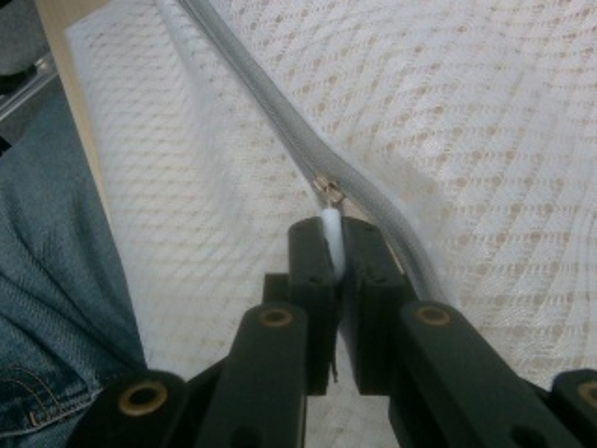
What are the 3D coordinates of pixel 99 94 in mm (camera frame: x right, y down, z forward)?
(-92, -60, 185)

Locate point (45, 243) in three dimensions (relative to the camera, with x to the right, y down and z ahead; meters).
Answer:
(-0.148, 0.011, 0.234)

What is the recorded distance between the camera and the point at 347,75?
0.151 metres

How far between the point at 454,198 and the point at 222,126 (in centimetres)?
9.1

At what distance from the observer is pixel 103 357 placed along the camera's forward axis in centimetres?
23.2

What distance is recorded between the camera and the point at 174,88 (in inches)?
6.91

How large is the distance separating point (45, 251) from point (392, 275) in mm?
228

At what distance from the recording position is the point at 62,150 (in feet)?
0.804

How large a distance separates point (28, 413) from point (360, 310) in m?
0.216

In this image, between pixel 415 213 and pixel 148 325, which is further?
pixel 148 325

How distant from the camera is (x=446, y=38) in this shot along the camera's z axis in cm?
14.7

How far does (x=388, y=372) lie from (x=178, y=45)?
0.166 meters

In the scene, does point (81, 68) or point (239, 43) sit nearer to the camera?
point (239, 43)

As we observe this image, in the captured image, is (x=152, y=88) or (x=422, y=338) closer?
(x=422, y=338)

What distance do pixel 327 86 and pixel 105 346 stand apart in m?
0.199

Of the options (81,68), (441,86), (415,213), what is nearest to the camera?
(415,213)

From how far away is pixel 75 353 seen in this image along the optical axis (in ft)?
0.735

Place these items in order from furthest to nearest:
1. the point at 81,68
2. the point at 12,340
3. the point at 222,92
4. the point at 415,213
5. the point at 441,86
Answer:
the point at 12,340 → the point at 81,68 → the point at 222,92 → the point at 441,86 → the point at 415,213

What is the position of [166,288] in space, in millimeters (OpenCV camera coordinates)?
(-50, 24, 153)

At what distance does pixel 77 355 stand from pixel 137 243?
0.109 metres

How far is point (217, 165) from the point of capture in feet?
0.521

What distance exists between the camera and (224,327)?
13.5 cm

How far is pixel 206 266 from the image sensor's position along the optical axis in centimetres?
15.1
